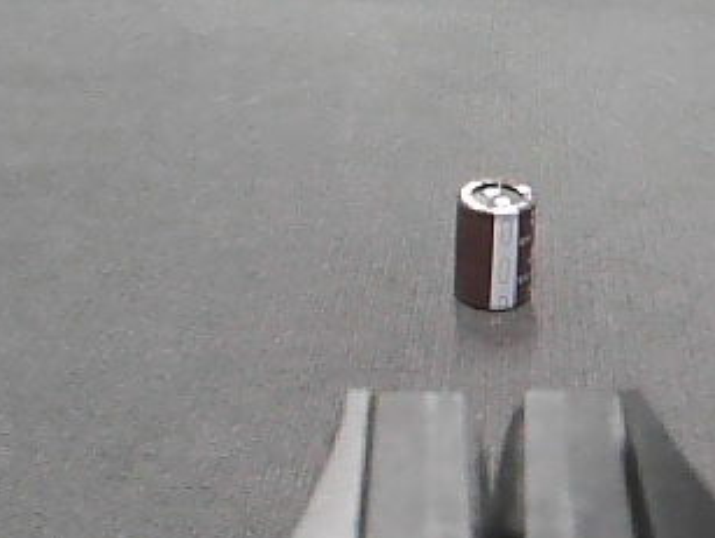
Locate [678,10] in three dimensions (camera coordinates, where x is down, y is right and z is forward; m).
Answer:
(-0.184, 0.229, 0.792)

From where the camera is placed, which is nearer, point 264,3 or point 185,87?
point 185,87

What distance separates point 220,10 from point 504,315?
0.42 metres

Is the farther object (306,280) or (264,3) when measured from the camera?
(264,3)

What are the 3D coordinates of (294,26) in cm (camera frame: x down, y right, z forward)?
(-15.9, -4.2, 75.2)

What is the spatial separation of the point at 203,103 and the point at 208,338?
0.773 feet

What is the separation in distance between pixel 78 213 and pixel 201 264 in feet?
0.24

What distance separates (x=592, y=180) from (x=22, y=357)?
0.27 meters

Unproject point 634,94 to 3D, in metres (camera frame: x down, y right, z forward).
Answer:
(-0.101, 0.160, 0.648)

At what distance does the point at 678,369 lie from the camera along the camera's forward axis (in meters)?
0.40

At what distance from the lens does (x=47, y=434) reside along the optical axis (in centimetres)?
38.2

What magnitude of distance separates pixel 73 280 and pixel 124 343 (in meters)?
0.05

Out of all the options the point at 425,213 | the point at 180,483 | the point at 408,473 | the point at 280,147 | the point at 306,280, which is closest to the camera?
the point at 408,473

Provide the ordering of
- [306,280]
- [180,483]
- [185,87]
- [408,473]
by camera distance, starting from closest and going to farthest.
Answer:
[408,473]
[180,483]
[306,280]
[185,87]

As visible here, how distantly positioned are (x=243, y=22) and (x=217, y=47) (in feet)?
0.18

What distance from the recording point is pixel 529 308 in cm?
44.0

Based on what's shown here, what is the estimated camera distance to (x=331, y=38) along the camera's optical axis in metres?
0.73

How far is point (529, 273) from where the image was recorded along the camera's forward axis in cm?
43.8

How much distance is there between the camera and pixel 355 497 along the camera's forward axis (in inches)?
3.89

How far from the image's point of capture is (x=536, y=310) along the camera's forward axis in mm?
439

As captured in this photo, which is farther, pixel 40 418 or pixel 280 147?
pixel 280 147

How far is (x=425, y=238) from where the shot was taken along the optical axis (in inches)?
19.39

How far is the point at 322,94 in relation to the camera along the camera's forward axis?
0.65m
